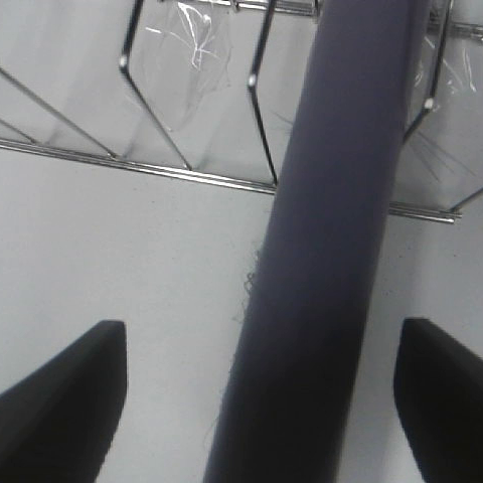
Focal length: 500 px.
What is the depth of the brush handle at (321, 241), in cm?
12.7
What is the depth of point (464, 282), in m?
0.21
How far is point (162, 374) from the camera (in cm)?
22.3
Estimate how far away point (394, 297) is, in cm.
21.7
